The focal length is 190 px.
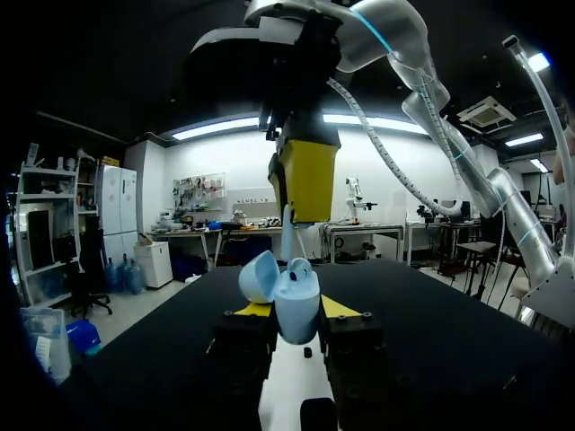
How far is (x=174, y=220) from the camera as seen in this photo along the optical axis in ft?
9.456

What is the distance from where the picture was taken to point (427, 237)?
312.8 centimetres

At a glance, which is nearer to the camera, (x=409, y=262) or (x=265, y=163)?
(x=409, y=262)

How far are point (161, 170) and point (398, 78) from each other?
15.614 feet

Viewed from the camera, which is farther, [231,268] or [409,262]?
[409,262]

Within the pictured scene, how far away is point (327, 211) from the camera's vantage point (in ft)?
0.298

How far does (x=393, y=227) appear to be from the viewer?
7.361 feet

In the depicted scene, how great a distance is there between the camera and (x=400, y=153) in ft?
10.081

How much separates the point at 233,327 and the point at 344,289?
0.409m

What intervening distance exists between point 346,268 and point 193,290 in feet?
1.575

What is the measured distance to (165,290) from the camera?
197.1 cm

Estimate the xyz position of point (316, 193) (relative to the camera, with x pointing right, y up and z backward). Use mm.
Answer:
(7, 15, -87)

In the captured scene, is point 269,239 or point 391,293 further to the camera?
point 269,239

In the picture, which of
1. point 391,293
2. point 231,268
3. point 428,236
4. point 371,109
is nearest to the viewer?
point 391,293

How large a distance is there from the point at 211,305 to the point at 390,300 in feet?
1.262

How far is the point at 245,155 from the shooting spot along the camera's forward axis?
3.052m

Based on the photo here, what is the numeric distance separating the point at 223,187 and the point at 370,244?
267.3cm

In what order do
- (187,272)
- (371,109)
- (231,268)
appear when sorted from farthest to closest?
(371,109), (187,272), (231,268)

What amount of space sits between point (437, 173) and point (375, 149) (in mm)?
1484

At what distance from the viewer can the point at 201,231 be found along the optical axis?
2541 millimetres

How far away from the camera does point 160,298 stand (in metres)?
1.714

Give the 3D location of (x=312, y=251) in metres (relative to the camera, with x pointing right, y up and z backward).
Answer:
(0.188, -0.427, -3.129)

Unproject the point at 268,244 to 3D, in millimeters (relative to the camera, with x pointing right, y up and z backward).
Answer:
(-492, -279, -2815)
